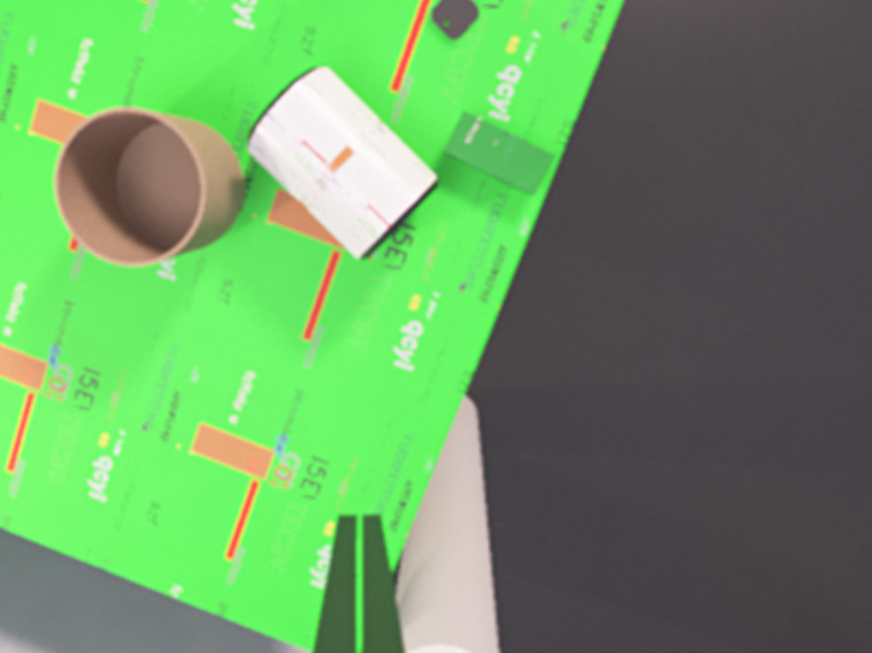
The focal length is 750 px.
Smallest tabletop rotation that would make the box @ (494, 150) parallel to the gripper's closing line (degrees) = 25 degrees
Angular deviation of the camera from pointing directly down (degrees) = 11 degrees
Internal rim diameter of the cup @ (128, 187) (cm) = 9 centimetres
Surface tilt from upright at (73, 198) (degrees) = 0 degrees
